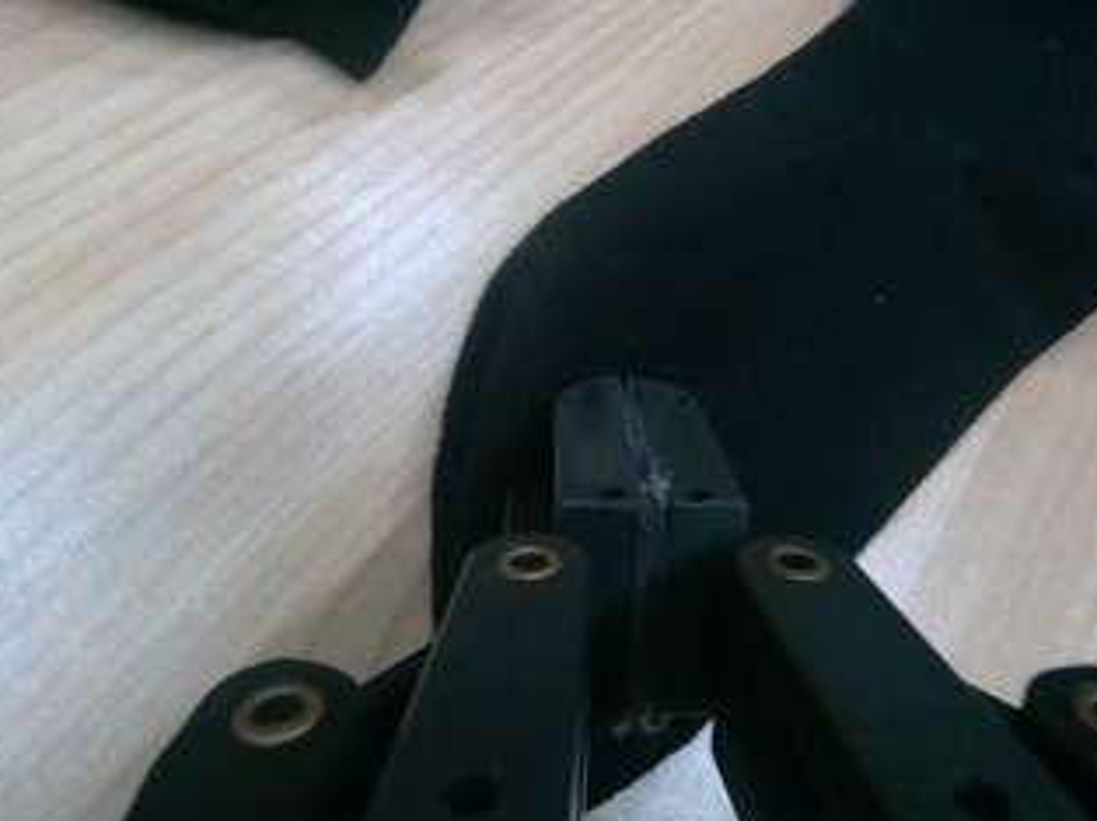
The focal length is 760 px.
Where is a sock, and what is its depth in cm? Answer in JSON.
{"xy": [854, 263], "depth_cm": 13.7}
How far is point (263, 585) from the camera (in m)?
0.096
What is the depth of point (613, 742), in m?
0.082
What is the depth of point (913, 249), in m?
0.145
